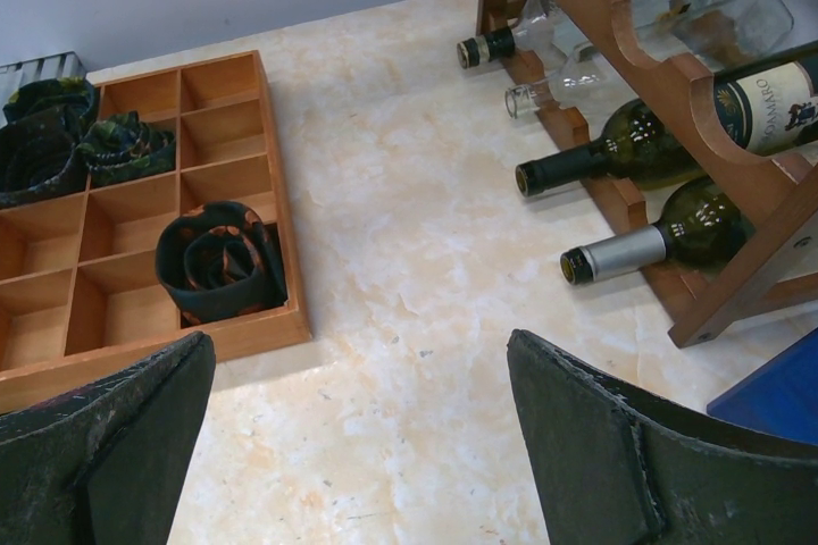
Prompt: How far does the arm still need to advance before the fingertips are even with the green wine bottle near (786,95)?
Response: 0.27 m.

Prompt: Determine how far the end effector tips are from the wooden compartment tray near (67,312).
Response: 0.31 m.

Prompt: Along the gripper's axis, how far is the wine rack near (793,195) ahead of the jaws?
Response: 0.10 m.

Prompt: how far left-right is the wine rack near (793,195) relative to the hand
Response: 0.21 m right.

Prompt: sideways offset the green wine bottle near (786,95) vs gripper
Response: 0.32 m right.

